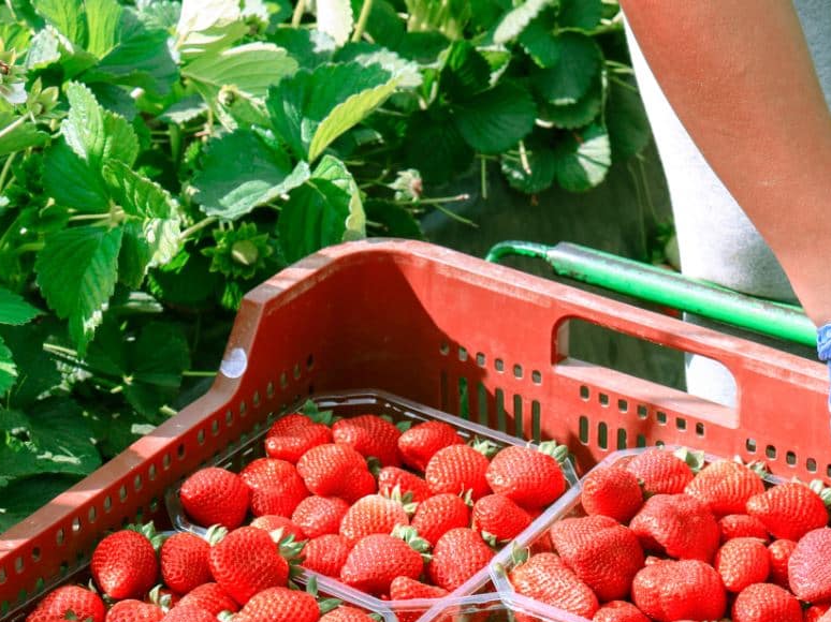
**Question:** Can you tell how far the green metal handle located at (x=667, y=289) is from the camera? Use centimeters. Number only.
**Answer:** 131.0

